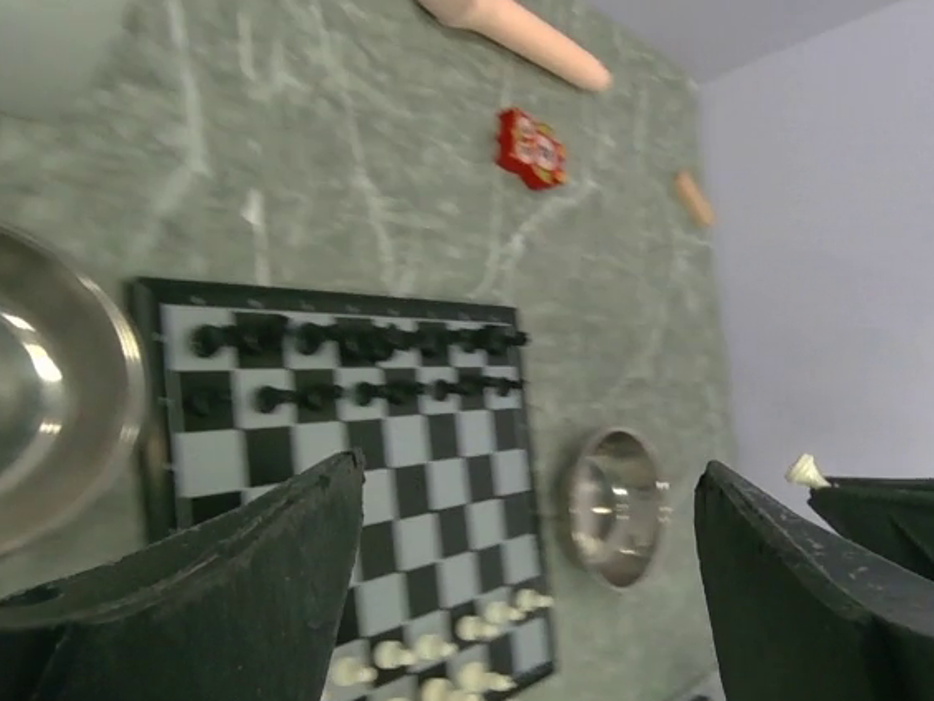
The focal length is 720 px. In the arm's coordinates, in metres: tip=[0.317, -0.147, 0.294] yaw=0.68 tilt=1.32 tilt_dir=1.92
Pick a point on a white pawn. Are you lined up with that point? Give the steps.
White pawn: at (804, 473)
Going straight down, the gripper lands at: (82, 522)
Gap right in the picture ~ 0.241 m
Gap up in the picture ~ 0.033 m
Picture right, in the arm's axes = (cos(yaw), sin(yaw)) = (cos(0.68), sin(0.68)) = (0.778, 0.629)
Picture up, in the arm's axes = (-sin(yaw), cos(yaw)) = (-0.629, 0.778)
Move = gap right * picture right + gap up * picture up = 0.241 * (0.778, 0.629) + 0.033 * (-0.629, 0.778) = (0.167, 0.177) m
Goal = tip + move = (0.317, -0.147) + (0.167, 0.177) = (0.484, 0.030) m
Length of the move = sqrt(0.167**2 + 0.177**2) = 0.243 m
Lined up (within 0.02 m)? 0.243 >= 0.02, so no
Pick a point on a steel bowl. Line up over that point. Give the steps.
Steel bowl: at (0, 369)
Going straight down, the gripper lands at: (82, 522)
Gap right in the picture ~ -0.032 m
Gap up in the picture ~ 0.065 m
Picture right, in the arm's axes = (cos(yaw), sin(yaw)) = (cos(0.68), sin(0.68)) = (0.778, 0.629)
Picture up, in the arm's axes = (-sin(yaw), cos(yaw)) = (-0.629, 0.778)
Move = gap right * picture right + gap up * picture up = -0.032 * (0.778, 0.629) + 0.065 * (-0.629, 0.778) = (-0.066, 0.030) m
Goal = tip + move = (0.317, -0.147) + (-0.066, 0.030) = (0.251, -0.117) m
Length of the move = sqrt((-0.066)**2 + 0.030**2) = 0.072 m
Lined up before moving (within 0.02 m)? 0.072 >= 0.02, so no
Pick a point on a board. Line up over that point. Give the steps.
Board: at (443, 642)
Going straight down, the gripper lands at: (82, 522)
Gap right in the picture ~ 0.227 m
Gap up in the picture ~ -0.058 m
Picture right, in the arm's axes = (cos(yaw), sin(yaw)) = (cos(0.68), sin(0.68)) = (0.778, 0.629)
Picture up, in the arm's axes = (-sin(yaw), cos(yaw)) = (-0.629, 0.778)
Move = gap right * picture right + gap up * picture up = 0.227 * (0.778, 0.629) + (-0.058) * (-0.629, 0.778) = (0.213, 0.098) m
Goal = tip + move = (0.317, -0.147) + (0.213, 0.098) = (0.530, -0.049) m
Length of the move = sqrt(0.213**2 + 0.098**2) = 0.234 m
Lined up before moving (within 0.02 m)? 0.234 >= 0.02, so no
